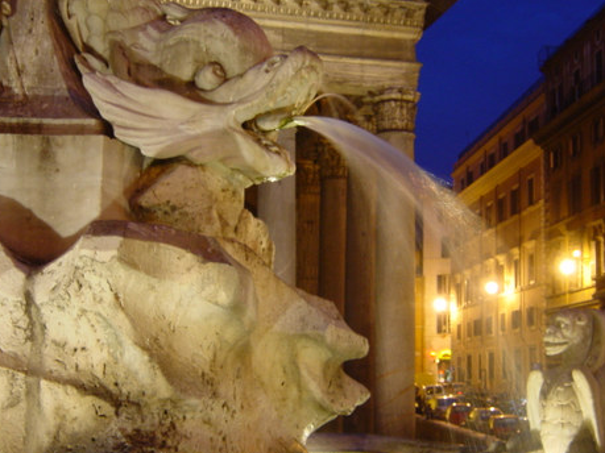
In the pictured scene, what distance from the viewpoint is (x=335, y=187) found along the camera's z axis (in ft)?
75.1

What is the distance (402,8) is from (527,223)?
24033mm

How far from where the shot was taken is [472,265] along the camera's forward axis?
43.2 meters

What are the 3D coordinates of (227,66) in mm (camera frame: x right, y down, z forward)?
(-352, -750, 4771)

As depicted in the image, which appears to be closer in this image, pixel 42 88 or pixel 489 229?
pixel 42 88

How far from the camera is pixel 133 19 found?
16.0 feet

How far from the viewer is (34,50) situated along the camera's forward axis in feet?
15.6

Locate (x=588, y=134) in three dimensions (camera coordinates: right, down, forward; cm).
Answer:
(1013, -324, 3565)

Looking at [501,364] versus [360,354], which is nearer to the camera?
[360,354]

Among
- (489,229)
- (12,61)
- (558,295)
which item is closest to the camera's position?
(12,61)

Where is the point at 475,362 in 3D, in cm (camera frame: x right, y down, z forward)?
(804, 635, 4663)

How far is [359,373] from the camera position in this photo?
65.8 feet

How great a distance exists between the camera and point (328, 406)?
466cm

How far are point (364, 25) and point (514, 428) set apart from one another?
812 centimetres

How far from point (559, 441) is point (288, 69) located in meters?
3.27

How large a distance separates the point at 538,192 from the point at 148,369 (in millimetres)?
38080

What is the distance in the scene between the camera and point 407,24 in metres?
19.3

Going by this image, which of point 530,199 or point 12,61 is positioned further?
point 530,199

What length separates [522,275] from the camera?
41.5 meters

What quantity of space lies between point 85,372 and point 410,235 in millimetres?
14576

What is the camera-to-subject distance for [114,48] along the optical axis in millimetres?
4814

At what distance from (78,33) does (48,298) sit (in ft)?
4.80

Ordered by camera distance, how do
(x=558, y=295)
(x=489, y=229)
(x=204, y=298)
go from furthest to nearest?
(x=489, y=229) → (x=558, y=295) → (x=204, y=298)
